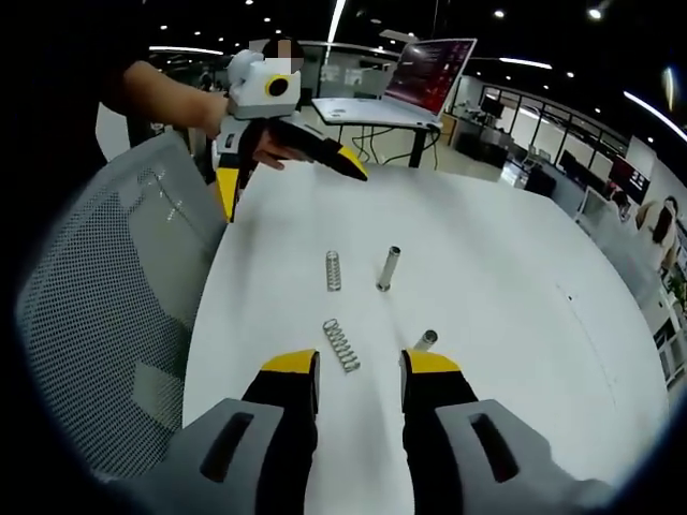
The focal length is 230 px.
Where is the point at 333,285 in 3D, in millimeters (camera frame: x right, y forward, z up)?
(-22, 248, -36)

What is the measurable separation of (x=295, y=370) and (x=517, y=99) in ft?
21.853

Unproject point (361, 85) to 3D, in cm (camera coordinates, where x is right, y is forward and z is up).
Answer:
(17.8, 427.2, 391.2)

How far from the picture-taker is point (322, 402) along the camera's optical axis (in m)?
0.158

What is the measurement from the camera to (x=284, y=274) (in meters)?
0.258

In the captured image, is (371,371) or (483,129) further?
(483,129)

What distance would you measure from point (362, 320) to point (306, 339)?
2.37 inches

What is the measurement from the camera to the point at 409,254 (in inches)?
12.36

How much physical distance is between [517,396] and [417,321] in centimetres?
15.4

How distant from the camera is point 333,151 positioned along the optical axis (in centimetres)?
24.0

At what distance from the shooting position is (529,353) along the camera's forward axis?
202 millimetres

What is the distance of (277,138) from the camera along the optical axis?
24.3 centimetres

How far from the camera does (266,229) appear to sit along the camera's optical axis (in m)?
0.316

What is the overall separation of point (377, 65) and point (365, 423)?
232.78 inches

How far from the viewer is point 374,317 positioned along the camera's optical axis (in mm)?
230

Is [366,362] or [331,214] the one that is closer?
[366,362]

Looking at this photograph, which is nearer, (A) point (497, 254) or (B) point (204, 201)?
(B) point (204, 201)

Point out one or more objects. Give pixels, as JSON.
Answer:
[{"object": "grey mesh chair", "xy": [107, 323]}]
